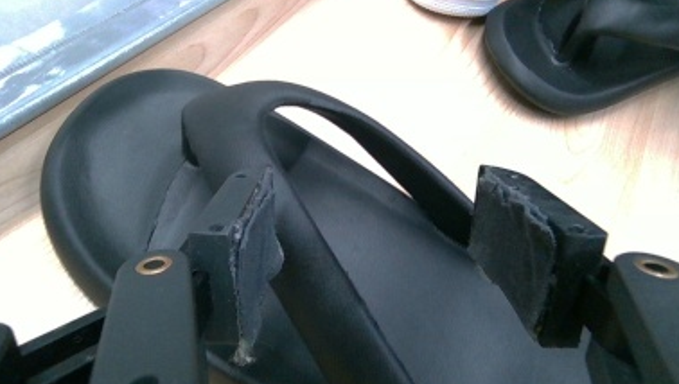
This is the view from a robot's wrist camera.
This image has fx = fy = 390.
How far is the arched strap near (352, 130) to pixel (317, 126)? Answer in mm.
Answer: 61 mm
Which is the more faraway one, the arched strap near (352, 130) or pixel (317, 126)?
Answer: pixel (317, 126)
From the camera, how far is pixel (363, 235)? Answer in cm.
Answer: 17.0 cm
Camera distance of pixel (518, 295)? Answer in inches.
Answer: 3.4 in
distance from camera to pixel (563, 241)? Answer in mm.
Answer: 71 mm
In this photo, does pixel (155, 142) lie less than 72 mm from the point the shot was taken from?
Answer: no
